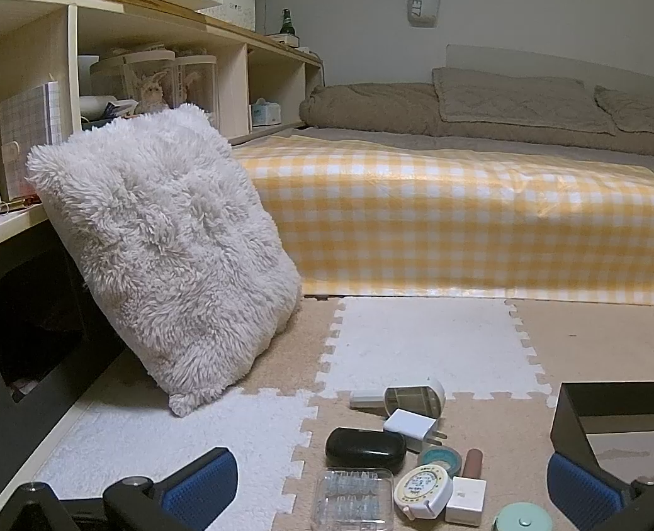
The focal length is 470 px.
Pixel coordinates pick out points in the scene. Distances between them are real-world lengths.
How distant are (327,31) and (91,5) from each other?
1.708 metres

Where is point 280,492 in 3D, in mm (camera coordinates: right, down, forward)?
(-49, 214, 411)

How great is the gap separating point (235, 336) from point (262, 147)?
1.825 feet

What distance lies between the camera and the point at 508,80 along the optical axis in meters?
1.846

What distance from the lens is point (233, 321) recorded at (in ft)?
1.913

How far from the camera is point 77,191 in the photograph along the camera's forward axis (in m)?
0.459

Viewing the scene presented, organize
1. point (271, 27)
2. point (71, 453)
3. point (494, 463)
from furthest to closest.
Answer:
point (271, 27)
point (71, 453)
point (494, 463)

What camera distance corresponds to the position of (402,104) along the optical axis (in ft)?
5.871

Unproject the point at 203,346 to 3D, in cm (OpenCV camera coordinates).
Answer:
(-15.2, 9.4, 55.5)

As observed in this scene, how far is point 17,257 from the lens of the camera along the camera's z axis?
0.465 meters

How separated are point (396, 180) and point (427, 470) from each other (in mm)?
475

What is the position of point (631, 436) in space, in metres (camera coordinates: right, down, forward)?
(0.336, 0.181, 0.417)

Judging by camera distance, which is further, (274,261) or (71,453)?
(274,261)

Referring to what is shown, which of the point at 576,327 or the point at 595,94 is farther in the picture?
the point at 595,94

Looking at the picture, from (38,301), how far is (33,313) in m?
0.033

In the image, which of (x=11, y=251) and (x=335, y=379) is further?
(x=335, y=379)

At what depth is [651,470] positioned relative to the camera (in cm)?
36.4

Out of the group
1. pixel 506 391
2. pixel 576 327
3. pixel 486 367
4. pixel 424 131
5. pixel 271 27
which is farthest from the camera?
pixel 271 27

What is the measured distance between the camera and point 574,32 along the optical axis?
1.825 metres

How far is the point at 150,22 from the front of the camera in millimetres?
708

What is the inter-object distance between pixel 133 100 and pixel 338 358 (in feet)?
1.962

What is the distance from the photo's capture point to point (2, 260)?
43.8cm

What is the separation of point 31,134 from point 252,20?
2.661ft
